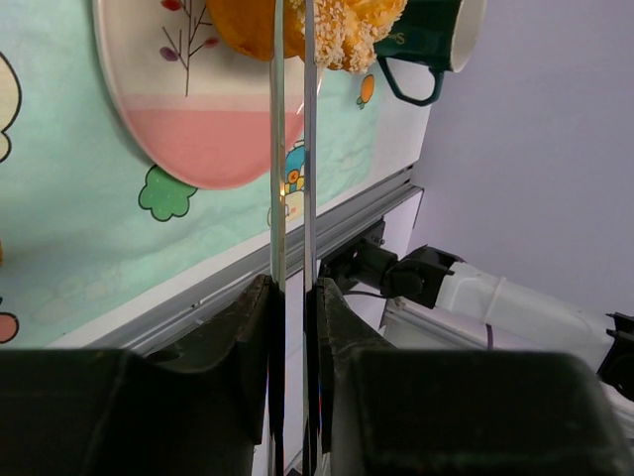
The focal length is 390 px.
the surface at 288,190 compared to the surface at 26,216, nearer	The surface at 26,216.
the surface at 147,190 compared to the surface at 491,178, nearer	The surface at 147,190.
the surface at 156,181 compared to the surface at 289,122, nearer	The surface at 156,181.
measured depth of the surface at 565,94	63.2 cm.
